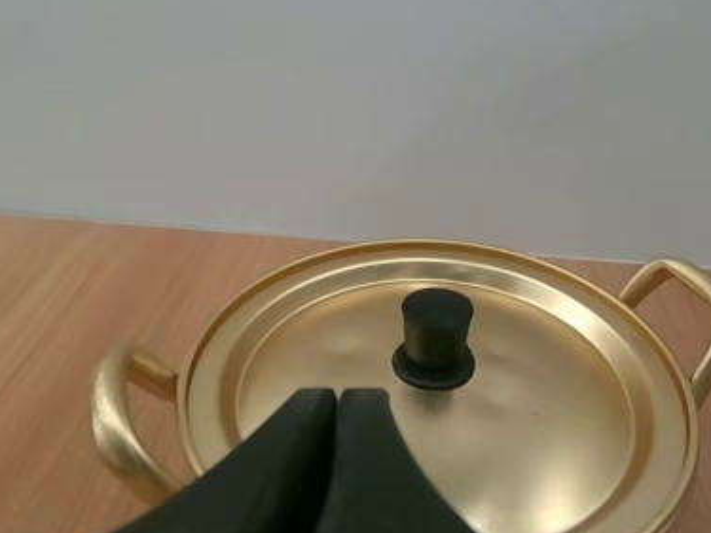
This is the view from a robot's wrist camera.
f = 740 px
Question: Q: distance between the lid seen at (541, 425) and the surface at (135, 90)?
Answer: 30.3 centimeters

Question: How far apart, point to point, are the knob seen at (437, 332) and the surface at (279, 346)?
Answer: 6.1 centimeters

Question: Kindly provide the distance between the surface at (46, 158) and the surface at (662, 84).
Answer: 35.1 centimeters

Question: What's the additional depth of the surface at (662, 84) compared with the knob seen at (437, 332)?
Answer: 15.9 centimeters

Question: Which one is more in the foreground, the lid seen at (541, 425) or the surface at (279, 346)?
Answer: the lid seen at (541, 425)

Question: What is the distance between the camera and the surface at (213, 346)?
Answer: 24.5 centimeters

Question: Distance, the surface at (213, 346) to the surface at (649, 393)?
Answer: 13.8 centimeters

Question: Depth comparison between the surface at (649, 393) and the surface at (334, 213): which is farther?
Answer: the surface at (334, 213)

